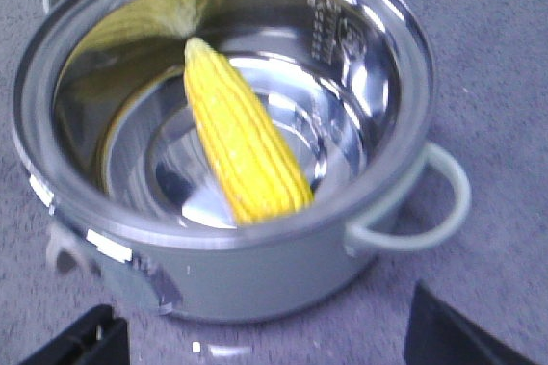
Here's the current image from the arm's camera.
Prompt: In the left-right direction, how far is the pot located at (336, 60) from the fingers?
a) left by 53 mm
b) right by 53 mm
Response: b

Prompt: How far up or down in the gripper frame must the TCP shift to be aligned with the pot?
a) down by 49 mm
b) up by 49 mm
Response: b

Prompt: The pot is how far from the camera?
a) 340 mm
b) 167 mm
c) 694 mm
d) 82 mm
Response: a

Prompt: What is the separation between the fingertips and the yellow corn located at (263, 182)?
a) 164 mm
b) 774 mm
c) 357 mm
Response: a

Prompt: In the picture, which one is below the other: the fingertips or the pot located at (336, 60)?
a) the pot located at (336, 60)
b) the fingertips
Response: b

